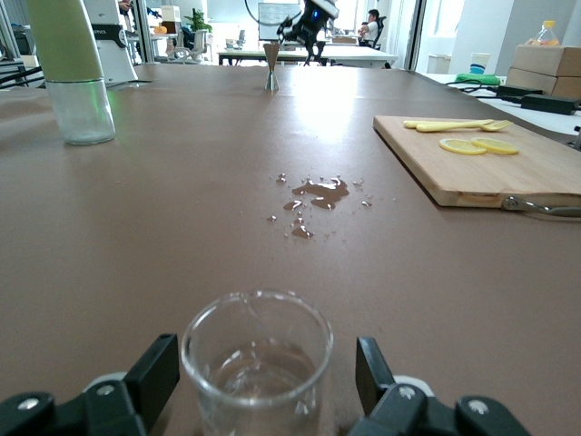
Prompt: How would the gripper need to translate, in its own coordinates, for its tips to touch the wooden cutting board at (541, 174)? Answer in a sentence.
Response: Head 28.1 cm to the right, 8.3 cm up and 21.9 cm forward.

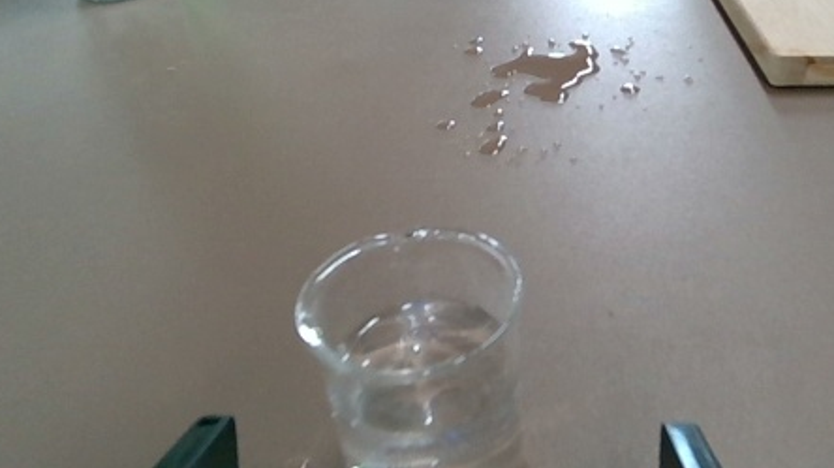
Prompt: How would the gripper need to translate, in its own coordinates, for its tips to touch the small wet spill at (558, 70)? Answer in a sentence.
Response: Head 4.3 cm to the right, 8.8 cm up and 24.1 cm forward.

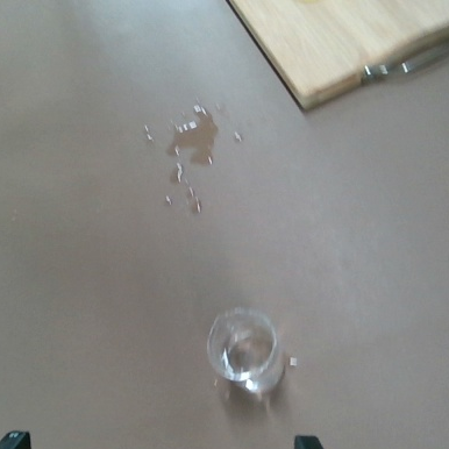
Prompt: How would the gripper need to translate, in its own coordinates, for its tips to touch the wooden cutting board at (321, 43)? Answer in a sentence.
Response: Head 13.9 cm to the right, 26.3 cm up and 31.5 cm forward.

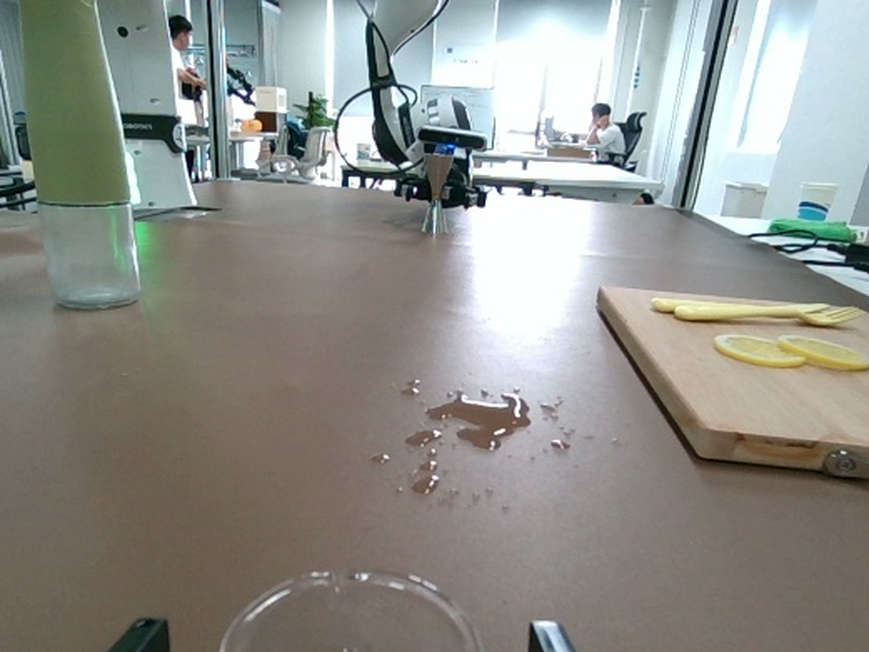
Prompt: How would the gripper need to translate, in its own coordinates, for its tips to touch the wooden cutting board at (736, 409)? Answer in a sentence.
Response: Head 19.5 cm to the right, 3.5 cm up and 18.5 cm forward.

